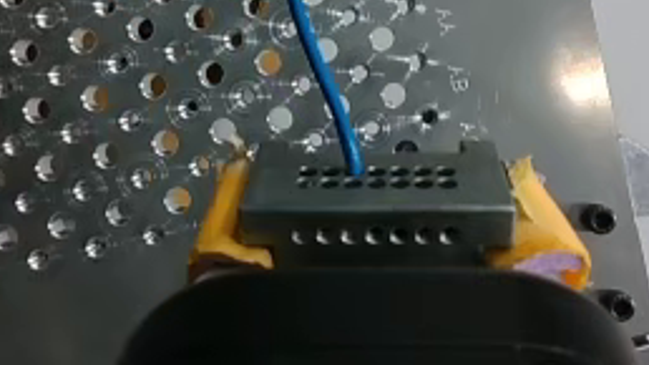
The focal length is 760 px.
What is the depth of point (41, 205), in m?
0.259
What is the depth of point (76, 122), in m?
0.258
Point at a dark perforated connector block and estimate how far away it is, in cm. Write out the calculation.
Location: (421, 212)
Endpoints: (242, 205), (511, 202)
Apparent size = √((511 - 242)² + (205 - 202)²) = 269 px
Real size ≈ 3.9 cm
Distance = focal length × real size / apparent size = 760 × 3.9 / 269 = 11.0 cm
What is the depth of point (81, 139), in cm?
25.9
